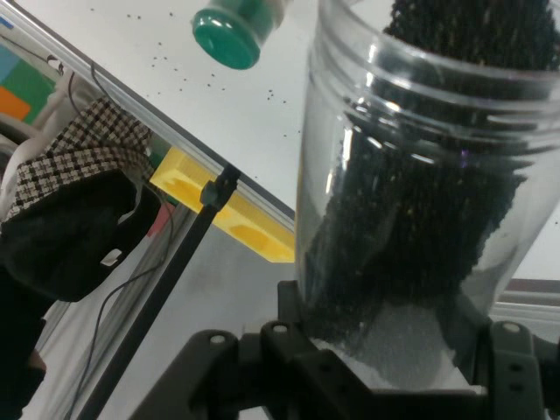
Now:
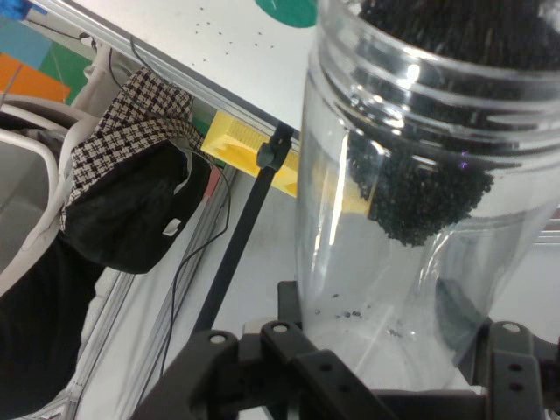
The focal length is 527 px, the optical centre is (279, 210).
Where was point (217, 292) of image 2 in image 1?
[141, 324]
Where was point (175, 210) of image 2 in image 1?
[117, 240]
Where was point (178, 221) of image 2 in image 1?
[119, 252]
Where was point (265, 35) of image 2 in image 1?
[218, 77]
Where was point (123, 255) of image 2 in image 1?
[55, 281]
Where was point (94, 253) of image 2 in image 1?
[25, 275]
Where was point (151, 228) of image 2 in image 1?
[89, 256]
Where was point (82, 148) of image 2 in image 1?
[29, 165]
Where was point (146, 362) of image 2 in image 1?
[66, 399]
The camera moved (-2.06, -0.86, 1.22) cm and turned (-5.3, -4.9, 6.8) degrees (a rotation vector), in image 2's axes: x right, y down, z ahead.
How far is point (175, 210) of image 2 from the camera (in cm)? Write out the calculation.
Same point in image 1: (117, 240)
Lens distortion: small
Corrected for the turn = (117, 240) rotated by (5.3, 4.9, -6.8) degrees = (167, 207)
Parallax in x = 167 - 175 = -8 px, too small to triangulate
Estimated depth ≈ 135.3 cm
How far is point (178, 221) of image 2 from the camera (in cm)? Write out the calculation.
Same point in image 1: (119, 252)
Lens distortion: small
Corrected for the turn = (119, 252) rotated by (5.3, 4.9, -6.8) degrees = (171, 218)
Parallax in x = 171 - 178 = -7 px, too small to triangulate
Estimated depth ≈ 142.8 cm
